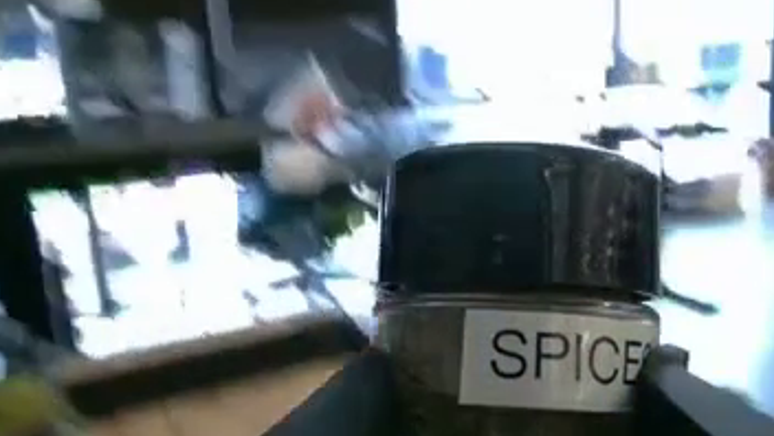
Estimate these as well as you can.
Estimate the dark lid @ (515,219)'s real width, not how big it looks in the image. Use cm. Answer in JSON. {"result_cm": 2.0}
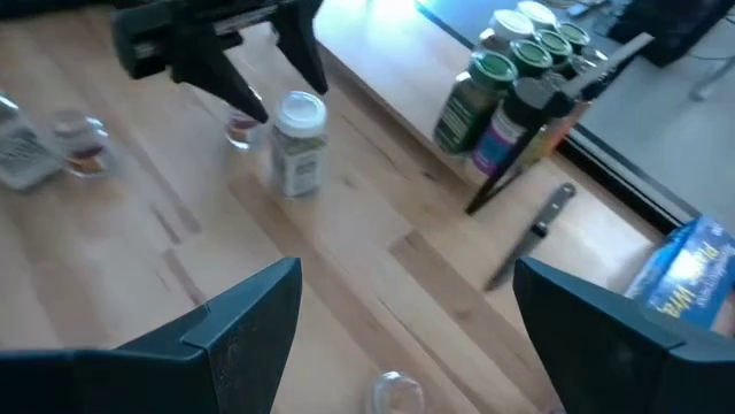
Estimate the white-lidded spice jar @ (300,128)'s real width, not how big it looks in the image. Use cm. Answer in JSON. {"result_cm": 4.6}
